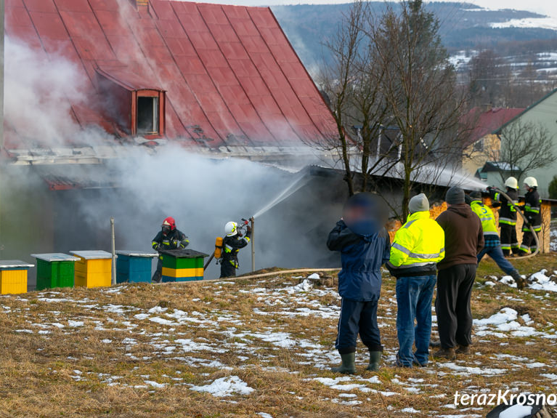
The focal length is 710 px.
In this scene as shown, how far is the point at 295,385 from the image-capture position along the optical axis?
20.6ft

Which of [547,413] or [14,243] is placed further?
[14,243]

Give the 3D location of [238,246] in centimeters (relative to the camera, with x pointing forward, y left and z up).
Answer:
(1449, 81, -77)

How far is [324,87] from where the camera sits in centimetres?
1932

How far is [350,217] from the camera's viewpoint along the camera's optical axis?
22.3ft

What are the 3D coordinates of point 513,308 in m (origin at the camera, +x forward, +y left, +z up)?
(10.09, -3.31, -1.41)

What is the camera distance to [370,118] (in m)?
15.9

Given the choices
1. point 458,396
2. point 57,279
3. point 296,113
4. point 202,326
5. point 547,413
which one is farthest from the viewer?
point 296,113

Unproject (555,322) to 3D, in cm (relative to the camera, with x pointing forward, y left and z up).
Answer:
(967, -376, -153)

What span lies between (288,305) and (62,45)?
468 inches

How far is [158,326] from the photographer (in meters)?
9.21

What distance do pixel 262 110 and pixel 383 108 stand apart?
5309mm

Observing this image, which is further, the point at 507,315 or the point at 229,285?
the point at 229,285

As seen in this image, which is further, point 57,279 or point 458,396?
point 57,279

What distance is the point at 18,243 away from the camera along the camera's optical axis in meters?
16.9

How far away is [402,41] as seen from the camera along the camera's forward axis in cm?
1524

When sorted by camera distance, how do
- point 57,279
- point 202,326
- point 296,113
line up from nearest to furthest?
point 202,326
point 57,279
point 296,113

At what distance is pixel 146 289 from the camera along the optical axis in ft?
38.7

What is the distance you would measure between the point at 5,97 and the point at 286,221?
770 cm

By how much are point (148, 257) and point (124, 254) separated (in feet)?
1.49

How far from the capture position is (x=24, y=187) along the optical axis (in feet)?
54.3

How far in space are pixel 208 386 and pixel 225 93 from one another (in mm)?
15739

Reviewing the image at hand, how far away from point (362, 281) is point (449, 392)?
1.29 meters
